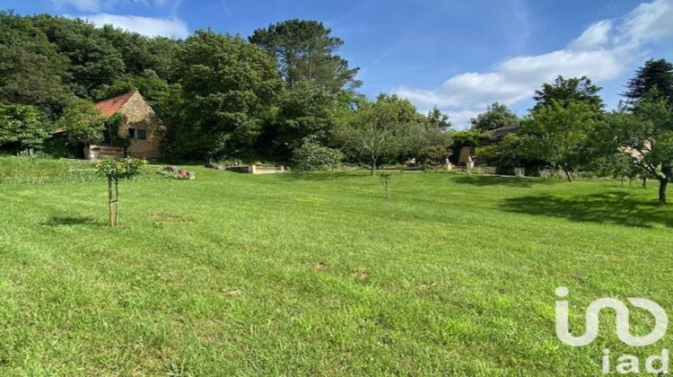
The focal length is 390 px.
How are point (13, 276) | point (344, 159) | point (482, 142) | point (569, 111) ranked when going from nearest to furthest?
point (13, 276) < point (569, 111) < point (344, 159) < point (482, 142)

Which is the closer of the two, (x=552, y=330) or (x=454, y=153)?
(x=552, y=330)

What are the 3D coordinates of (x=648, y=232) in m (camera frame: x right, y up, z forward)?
(8.01, -1.12, 10.09)

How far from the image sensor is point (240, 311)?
10.9 ft

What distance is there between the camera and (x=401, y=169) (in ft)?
96.9

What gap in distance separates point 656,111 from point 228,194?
15.7 metres

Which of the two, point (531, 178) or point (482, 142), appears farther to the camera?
point (482, 142)

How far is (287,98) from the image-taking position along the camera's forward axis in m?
29.5

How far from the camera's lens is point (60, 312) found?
125 inches

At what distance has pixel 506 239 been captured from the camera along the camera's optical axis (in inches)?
278

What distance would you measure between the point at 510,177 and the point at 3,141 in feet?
99.6

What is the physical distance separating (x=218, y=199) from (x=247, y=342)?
8.90 m

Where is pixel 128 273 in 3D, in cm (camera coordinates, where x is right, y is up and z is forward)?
(-222, -91, 420)

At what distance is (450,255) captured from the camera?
551 centimetres

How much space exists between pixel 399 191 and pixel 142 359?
15967 millimetres

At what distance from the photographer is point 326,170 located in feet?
87.5

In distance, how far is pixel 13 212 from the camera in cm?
773

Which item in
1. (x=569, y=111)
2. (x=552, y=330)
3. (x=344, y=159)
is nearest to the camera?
(x=552, y=330)

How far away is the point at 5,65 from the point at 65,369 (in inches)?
1487

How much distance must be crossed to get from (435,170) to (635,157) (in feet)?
44.1

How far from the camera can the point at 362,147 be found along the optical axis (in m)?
26.7

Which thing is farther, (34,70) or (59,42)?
(59,42)

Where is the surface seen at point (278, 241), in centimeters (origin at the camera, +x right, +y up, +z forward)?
(-88, -81, 594)
